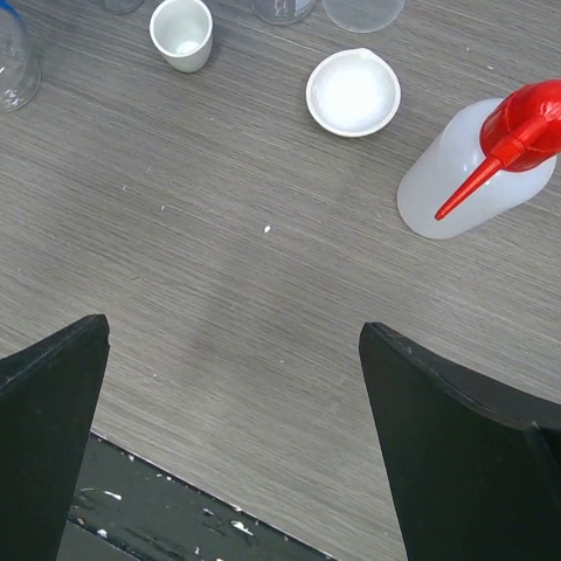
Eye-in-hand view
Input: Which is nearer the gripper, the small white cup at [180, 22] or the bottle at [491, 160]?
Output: closer: the bottle
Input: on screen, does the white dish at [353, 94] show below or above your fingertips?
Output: The white dish at [353, 94] appears above the fingertips in the picture.
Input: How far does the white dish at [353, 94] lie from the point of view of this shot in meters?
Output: That's 0.332 metres.
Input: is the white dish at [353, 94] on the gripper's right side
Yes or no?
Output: yes
